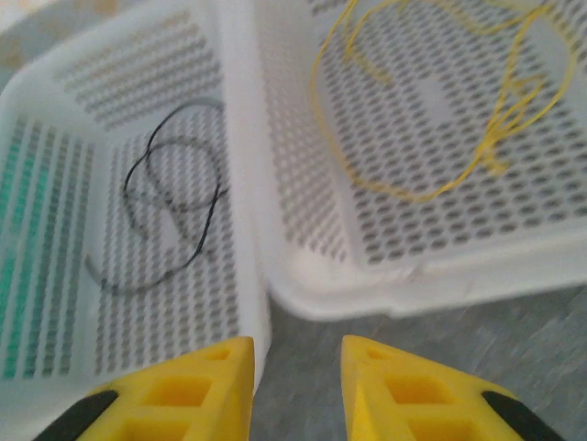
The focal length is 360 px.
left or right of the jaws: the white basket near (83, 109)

left

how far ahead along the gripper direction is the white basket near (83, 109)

34.1 cm

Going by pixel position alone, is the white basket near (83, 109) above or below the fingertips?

above

